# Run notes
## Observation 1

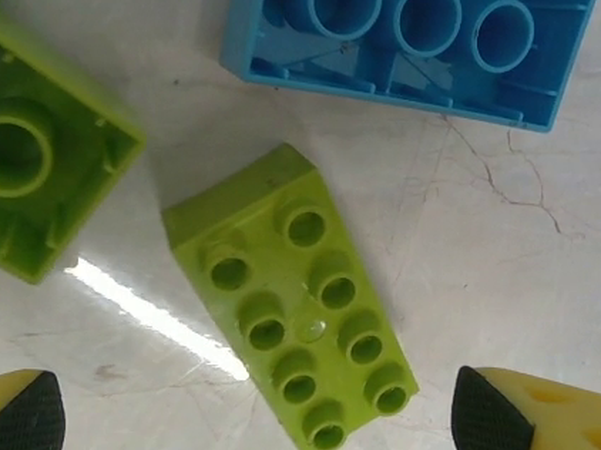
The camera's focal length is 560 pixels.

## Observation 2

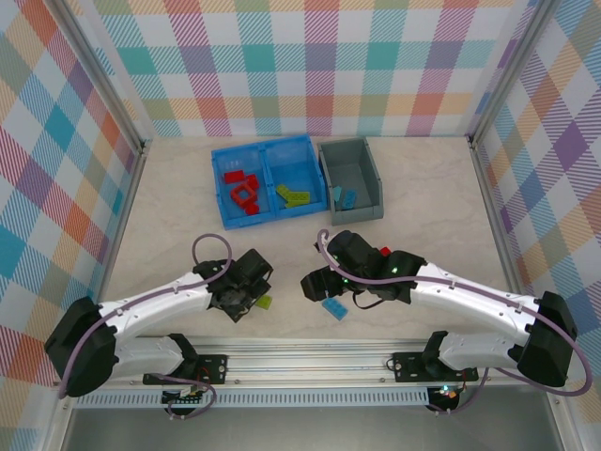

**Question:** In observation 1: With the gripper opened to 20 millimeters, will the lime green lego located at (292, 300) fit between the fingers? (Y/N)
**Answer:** N

